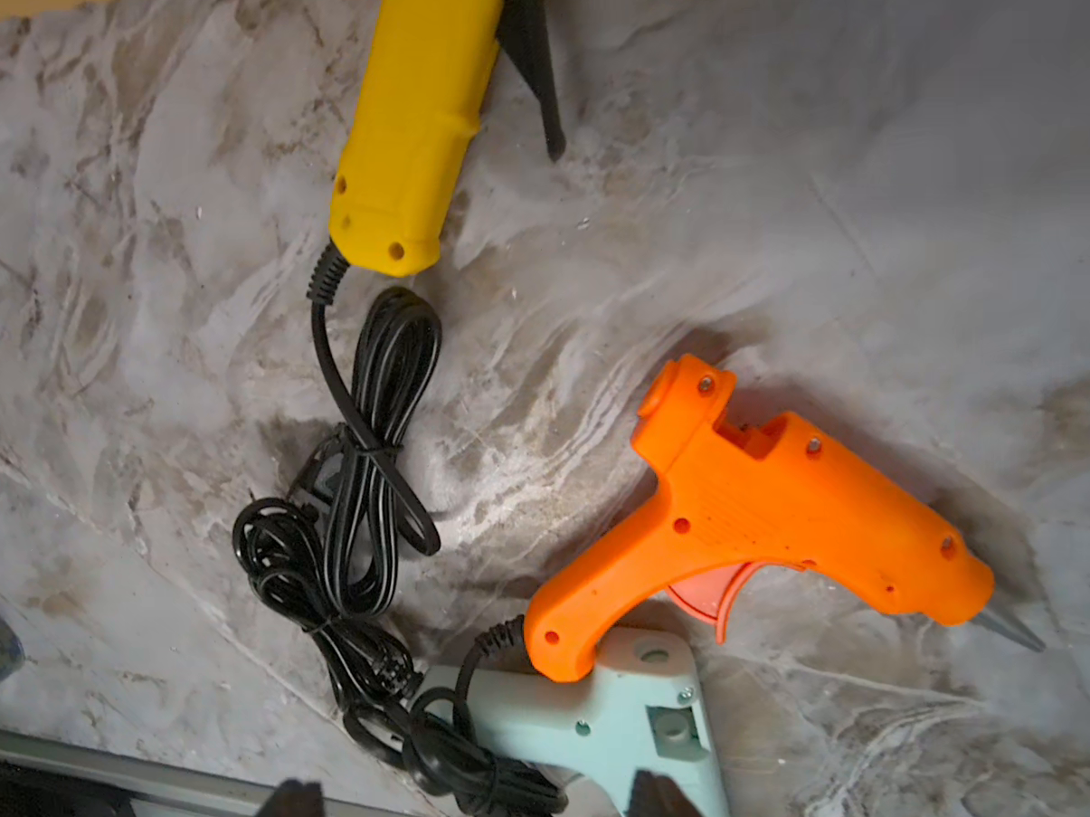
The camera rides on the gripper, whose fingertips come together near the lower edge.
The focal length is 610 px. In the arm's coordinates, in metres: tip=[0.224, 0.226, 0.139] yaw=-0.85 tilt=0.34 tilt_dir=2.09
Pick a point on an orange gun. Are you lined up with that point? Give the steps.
Orange gun: pixel (765, 494)
Going straight down, the gripper lands at: (605, 479)
Gap right in the image ~ 0.047 m
Gap up in the image ~ 0.012 m (measured in the arm's xy plane; from this camera angle, the point appears below the landing spot)
Image right, in the arm's axes = (cos(yaw), sin(yaw)) = (cos(-0.85), sin(-0.85)) = (0.660, -0.751)
Image up, in the arm's axes = (-sin(yaw), cos(yaw)) = (0.751, 0.660)
Move = gap right * image right + gap up * image up = 0.047 * (0.660, -0.751) + 0.012 * (0.751, 0.660) = (0.040, -0.027) m
New position = tip + move = (0.224, 0.226) + (0.040, -0.027) = (0.264, 0.199) m
Distance to move = sqrt(0.040**2 + (-0.027)**2) = 0.048 m
Lined up (within 0.02 m)? 0.048 >= 0.02, so no
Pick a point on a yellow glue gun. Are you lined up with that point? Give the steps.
Yellow glue gun: pixel (464, 4)
Going straight down, the gripper lands at: (605, 479)
Gap right in the image ~ -0.039 m
Gap up in the image ~ 0.122 m
Image right, in the arm's axes = (cos(yaw), sin(yaw)) = (cos(-0.85), sin(-0.85)) = (0.660, -0.751)
Image up, in the arm's axes = (-sin(yaw), cos(yaw)) = (0.751, 0.660)
Move = gap right * image right + gap up * image up = -0.039 * (0.660, -0.751) + 0.122 * (0.751, 0.660) = (0.066, 0.110) m
New position = tip + move = (0.224, 0.226) + (0.066, 0.110) = (0.290, 0.336) m
Distance to move = sqrt(0.066**2 + 0.110**2) = 0.128 m
Lined up (within 0.02 m)? 0.128 >= 0.02, so no
